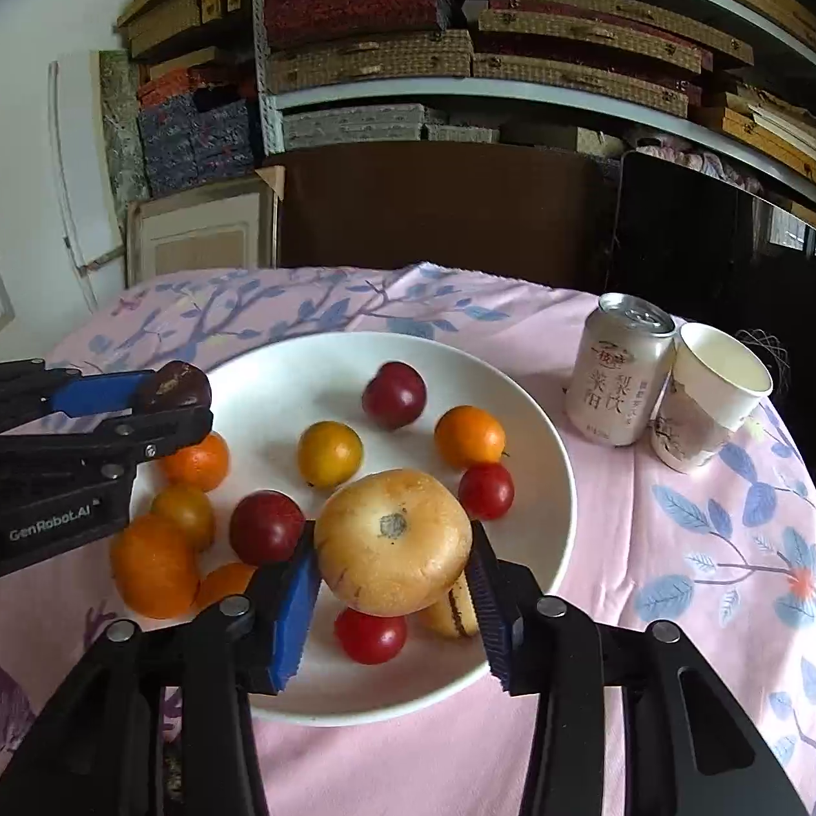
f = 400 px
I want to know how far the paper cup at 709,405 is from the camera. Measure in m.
0.179 m
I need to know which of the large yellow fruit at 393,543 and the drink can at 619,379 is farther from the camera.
the drink can
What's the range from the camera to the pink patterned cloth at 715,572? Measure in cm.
16.1 cm
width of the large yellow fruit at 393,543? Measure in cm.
4.3 cm
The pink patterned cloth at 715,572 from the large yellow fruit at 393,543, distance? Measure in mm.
200 mm
